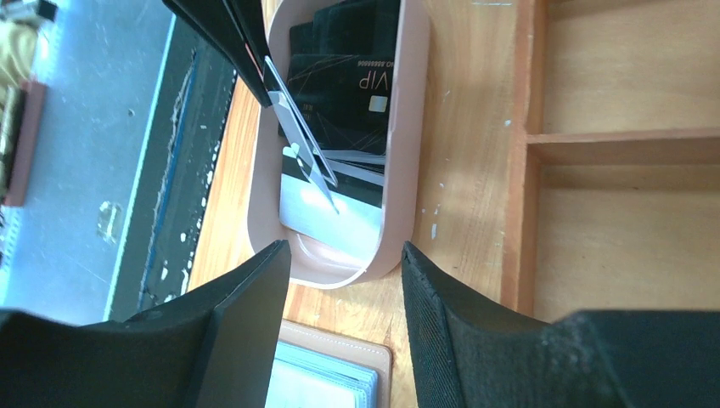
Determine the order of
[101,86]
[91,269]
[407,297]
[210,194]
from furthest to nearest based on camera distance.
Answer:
1. [101,86]
2. [91,269]
3. [210,194]
4. [407,297]

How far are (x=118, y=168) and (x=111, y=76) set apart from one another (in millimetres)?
132

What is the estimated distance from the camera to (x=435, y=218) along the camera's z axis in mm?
209

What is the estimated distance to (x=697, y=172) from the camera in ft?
0.48

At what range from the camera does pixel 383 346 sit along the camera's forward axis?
0.22 m

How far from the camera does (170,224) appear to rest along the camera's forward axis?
35.4 centimetres

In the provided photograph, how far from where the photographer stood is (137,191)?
39.0cm

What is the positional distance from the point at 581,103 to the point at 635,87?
0.070 ft

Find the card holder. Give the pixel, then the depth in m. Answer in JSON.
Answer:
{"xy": [330, 378], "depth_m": 0.215}

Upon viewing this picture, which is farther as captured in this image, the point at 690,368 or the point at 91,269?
the point at 91,269

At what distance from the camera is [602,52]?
170mm

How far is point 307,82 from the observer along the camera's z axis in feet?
0.76

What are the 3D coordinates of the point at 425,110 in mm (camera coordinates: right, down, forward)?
(42, -55, 220)

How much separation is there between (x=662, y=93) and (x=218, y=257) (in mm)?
307

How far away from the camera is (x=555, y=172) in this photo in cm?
17.4

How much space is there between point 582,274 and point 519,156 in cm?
6.8

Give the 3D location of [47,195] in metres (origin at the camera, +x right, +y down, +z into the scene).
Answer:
(-0.454, -0.009, 0.532)

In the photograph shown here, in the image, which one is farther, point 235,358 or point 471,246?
point 471,246

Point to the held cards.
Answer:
(304,150)
